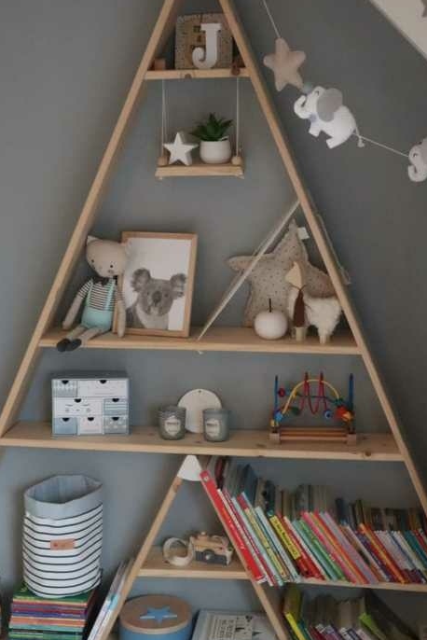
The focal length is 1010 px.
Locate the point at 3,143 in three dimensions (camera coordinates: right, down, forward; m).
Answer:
(-0.55, -0.46, 2.65)

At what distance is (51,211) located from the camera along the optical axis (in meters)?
2.66

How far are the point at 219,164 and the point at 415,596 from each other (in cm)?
127

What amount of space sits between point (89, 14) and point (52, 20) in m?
0.10

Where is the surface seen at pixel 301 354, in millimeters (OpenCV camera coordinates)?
(229, 89, 2613)

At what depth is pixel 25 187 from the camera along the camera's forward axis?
2.67 meters

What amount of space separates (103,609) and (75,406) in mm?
538

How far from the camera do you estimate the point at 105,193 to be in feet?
8.65

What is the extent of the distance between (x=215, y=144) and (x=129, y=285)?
424 mm

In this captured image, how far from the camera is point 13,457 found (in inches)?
110

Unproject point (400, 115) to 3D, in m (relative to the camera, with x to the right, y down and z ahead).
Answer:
(0.46, -0.51, 2.50)

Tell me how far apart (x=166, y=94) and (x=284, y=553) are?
1.21 meters

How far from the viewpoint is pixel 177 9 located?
2.49m

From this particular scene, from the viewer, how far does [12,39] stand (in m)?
2.60

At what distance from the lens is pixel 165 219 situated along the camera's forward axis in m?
2.64

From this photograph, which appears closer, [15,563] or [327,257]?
[327,257]

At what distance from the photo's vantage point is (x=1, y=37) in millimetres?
2607

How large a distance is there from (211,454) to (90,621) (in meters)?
0.60

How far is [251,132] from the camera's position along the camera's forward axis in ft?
8.43
